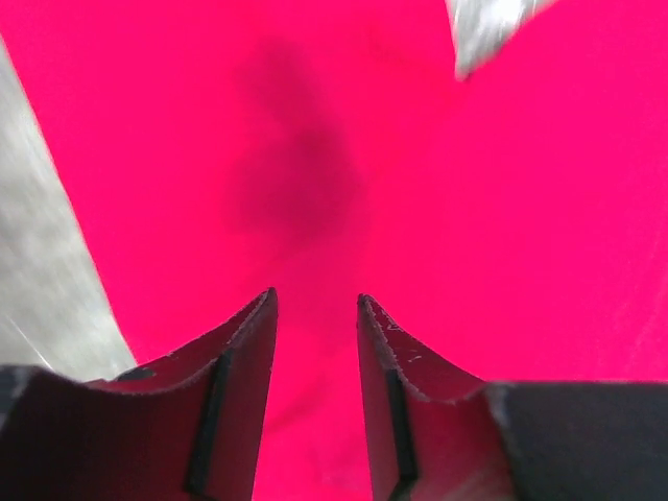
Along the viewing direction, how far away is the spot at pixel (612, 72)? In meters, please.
0.223 meters
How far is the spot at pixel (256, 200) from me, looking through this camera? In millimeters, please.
197 millimeters
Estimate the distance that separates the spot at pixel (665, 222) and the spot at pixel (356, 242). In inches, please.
8.4 inches
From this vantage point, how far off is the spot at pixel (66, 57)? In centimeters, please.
16.3 centimeters
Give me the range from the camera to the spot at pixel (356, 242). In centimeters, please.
21.7 centimeters
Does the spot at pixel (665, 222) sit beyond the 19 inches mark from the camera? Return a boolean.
false
